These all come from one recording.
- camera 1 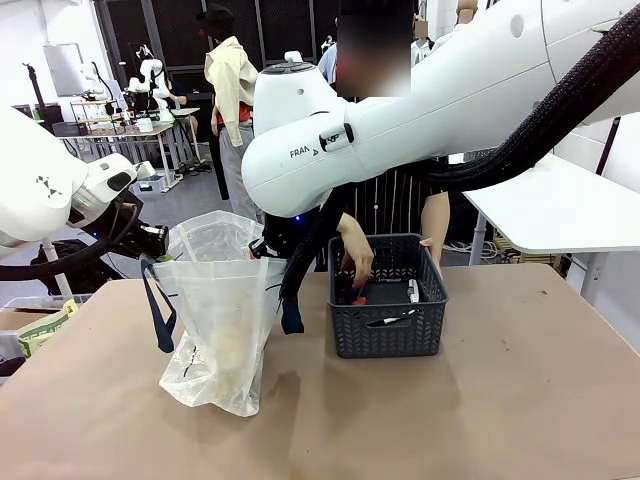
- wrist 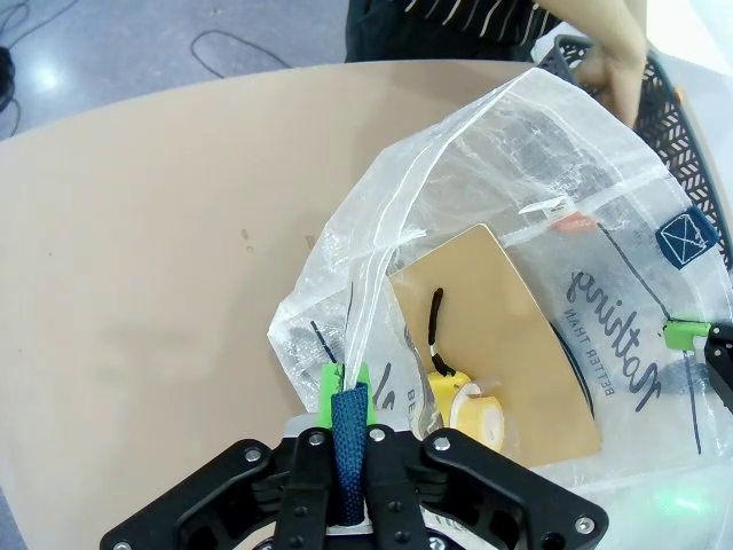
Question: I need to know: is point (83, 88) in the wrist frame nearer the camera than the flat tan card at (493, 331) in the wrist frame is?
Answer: No.

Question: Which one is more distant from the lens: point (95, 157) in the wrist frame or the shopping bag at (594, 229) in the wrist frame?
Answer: Point (95, 157) in the wrist frame.

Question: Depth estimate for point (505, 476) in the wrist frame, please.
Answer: Approximately 3.6 inches.

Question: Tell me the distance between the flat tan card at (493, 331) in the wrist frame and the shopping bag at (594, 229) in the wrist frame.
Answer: Approximately 3.1 inches.

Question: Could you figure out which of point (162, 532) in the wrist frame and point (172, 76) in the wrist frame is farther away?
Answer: Point (172, 76) in the wrist frame.

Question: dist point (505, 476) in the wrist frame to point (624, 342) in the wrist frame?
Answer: Approximately 6.1 inches.

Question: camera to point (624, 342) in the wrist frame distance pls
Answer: Approximately 8.0 inches.

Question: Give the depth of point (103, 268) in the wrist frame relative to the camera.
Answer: Approximately 12.6 inches.

